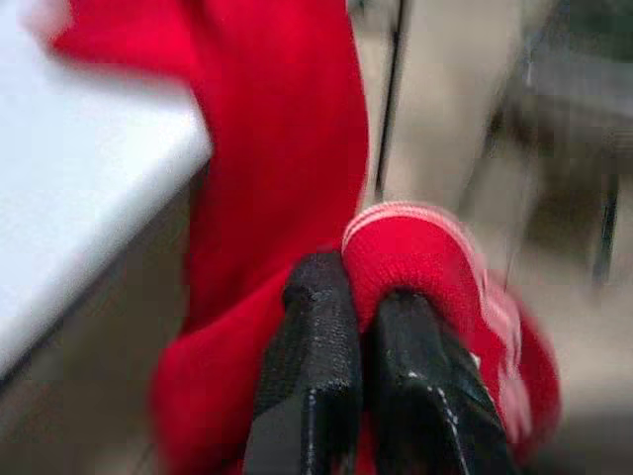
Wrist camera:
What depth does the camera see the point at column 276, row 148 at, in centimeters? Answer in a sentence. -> From the lens, the point at column 276, row 148 is about 20.3 centimeters away.
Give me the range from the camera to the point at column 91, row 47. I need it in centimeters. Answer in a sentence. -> In this image, the depth of the point at column 91, row 47 is roughly 19.3 centimeters.
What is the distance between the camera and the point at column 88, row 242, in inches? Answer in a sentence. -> Relative to the camera, the point at column 88, row 242 sits at a depth of 5.6 inches.
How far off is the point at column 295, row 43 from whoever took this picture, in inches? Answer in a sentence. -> The z-distance from the camera to the point at column 295, row 43 is 7.8 inches.
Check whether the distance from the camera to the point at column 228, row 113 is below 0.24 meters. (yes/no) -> Yes
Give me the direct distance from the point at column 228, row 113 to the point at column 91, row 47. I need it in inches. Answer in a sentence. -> The distance separating the point at column 228, row 113 and the point at column 91, row 47 is roughly 3.2 inches.
